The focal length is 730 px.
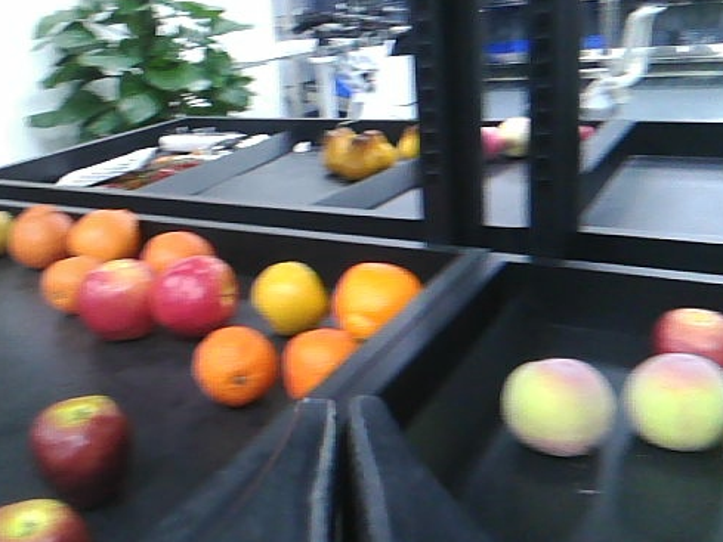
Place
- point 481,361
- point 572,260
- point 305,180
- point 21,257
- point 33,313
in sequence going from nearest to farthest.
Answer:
point 481,361 → point 572,260 → point 33,313 → point 21,257 → point 305,180

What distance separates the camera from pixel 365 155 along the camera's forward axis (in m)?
1.45

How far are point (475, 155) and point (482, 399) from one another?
33.4cm

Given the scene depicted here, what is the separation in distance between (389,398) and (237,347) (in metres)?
0.16

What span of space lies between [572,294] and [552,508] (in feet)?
1.01

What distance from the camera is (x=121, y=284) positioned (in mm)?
809

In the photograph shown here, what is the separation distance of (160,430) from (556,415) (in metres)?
0.34

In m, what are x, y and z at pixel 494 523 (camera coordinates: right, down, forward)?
(0.093, 0.178, 0.522)

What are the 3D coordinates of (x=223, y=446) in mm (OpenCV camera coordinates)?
(-118, 151, 623)

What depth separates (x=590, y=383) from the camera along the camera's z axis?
0.58 meters

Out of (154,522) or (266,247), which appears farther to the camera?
(266,247)

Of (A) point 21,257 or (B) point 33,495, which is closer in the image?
(B) point 33,495

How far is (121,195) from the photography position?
1.22 metres

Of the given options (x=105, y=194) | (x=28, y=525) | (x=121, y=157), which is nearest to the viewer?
(x=28, y=525)

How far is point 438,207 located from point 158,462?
1.453ft

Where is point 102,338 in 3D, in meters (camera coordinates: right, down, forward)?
(-0.303, 0.080, 0.850)

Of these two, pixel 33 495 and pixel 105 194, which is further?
pixel 105 194

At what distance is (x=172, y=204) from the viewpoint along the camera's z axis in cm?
117.1

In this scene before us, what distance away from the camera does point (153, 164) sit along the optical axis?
5.278 ft

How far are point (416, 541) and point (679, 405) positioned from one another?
55.0 cm

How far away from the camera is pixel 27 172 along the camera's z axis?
1574mm

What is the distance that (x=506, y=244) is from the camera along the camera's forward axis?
91.9 centimetres

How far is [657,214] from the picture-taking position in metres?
1.12
